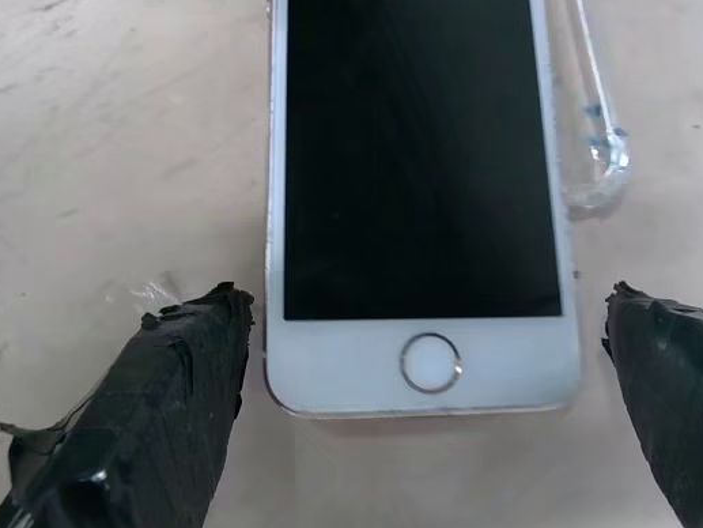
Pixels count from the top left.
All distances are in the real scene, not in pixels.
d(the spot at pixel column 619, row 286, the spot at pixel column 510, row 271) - 0.03 m
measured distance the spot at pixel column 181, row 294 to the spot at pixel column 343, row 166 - 0.04 m
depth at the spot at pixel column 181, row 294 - 0.11 m
